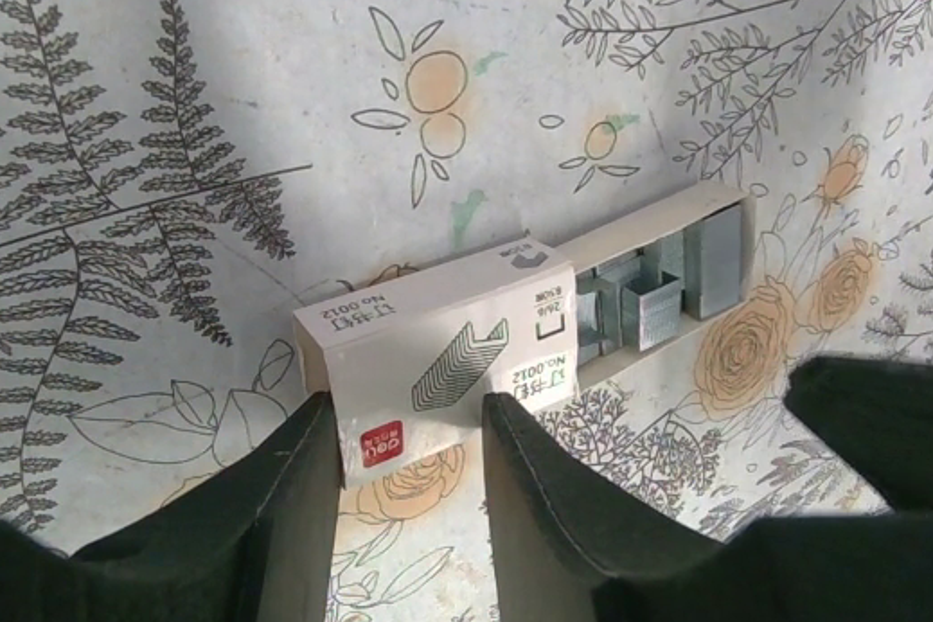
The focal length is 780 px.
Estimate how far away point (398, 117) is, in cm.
13.9
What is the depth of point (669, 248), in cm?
17.2
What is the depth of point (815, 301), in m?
0.227
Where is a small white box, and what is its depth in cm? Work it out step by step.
Pixel: (457, 333)
Opposite edges: (421, 272), (473, 432)
Size in the image = √((473 − 421)² + (432 − 272)²) = 168 px
Physical size ≈ 3.3 cm
Depth = focal length × physical size / size in the image = 780 × 3.3 / 168 = 15.3 cm
